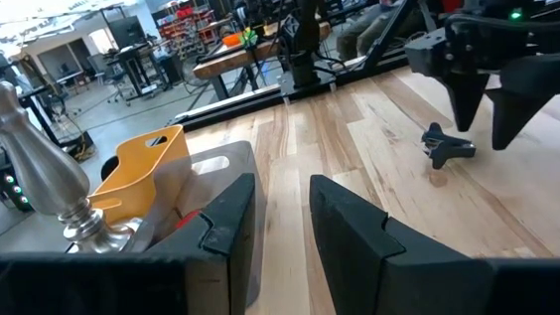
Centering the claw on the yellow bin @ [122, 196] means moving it 0.19 m to the left and 0.16 m down.
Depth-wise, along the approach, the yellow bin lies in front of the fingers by 0.28 m.
